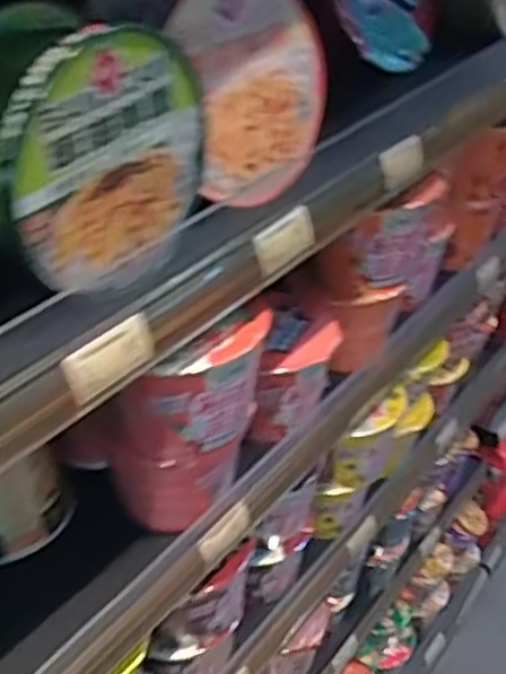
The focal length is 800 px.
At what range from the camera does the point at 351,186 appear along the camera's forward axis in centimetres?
77.7

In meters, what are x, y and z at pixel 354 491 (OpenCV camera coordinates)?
(0.132, 0.202, 1.030)

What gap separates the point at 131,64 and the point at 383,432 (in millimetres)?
616

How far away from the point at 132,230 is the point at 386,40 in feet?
1.663

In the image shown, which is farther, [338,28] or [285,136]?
[338,28]

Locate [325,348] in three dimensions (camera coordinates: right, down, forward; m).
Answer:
(0.075, 0.012, 0.820)

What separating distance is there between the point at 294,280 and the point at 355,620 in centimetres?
62.8

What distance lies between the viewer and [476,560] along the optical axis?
1630mm

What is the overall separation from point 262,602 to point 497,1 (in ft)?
2.487

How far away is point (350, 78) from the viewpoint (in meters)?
0.910

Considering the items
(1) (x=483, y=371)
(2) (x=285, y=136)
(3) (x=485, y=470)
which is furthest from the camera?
(3) (x=485, y=470)

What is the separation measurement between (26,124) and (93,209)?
0.074 m

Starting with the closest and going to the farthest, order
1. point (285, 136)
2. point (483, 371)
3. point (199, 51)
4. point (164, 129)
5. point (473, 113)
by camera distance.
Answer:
point (164, 129) → point (199, 51) → point (285, 136) → point (473, 113) → point (483, 371)

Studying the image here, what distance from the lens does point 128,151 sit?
1.623 feet

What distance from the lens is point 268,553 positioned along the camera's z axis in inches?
36.55

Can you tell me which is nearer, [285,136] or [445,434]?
[285,136]

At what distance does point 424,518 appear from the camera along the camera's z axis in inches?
53.17

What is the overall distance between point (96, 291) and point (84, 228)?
4.0 cm

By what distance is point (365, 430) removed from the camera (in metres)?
0.951

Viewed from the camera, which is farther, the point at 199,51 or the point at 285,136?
the point at 285,136

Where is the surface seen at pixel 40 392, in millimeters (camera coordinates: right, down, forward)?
(-128, 34, 480)

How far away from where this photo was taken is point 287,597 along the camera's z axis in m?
1.016

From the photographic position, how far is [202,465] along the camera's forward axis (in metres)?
0.710
